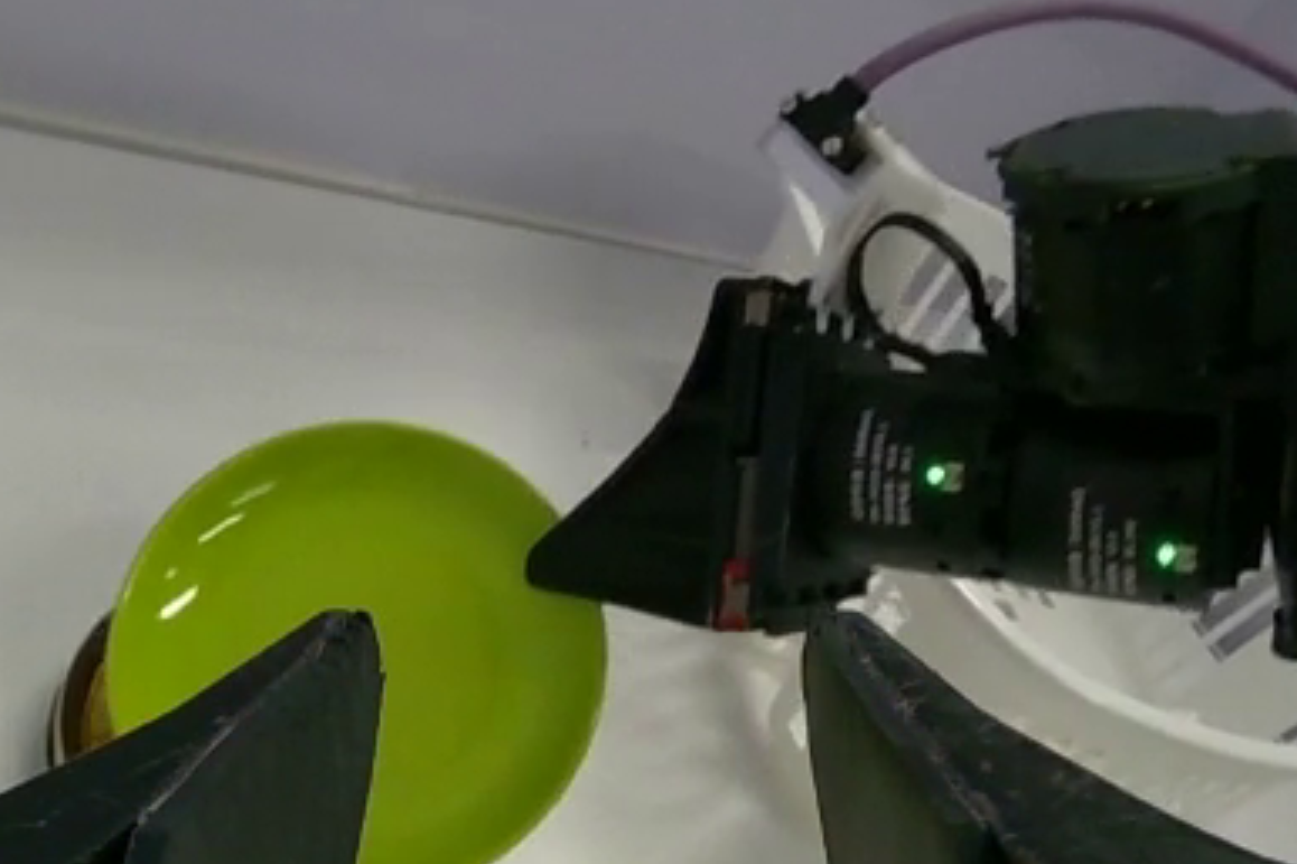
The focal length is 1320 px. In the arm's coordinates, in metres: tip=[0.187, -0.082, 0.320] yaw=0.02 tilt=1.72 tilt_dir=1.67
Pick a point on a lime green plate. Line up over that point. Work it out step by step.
Lime green plate: at (401, 522)
Where the gripper would land: below the picture
Gap right in the picture ≈ 0.018 m
Gap up in the picture ≈ 0.211 m
Picture right, in the arm's axes = (cos(yaw), sin(yaw)) = (cos(0.02), sin(0.02)) = (1.000, 0.020)
Picture up, in the arm's axes = (-sin(yaw), cos(yaw)) = (-0.020, 1.000)
Move = gap right × picture right + gap up × picture up = 0.018 × (1.000, 0.020) + 0.211 × (-0.020, 1.000) = (0.014, 0.211) m
Target = tip + move = (0.187, -0.082) + (0.014, 0.211) = (0.201, 0.129) m
Distance to move = √(0.014² + 0.211²) = 0.211 m
Lined up already (within 0.02 m)? 0.211 ≥ 0.02, so no
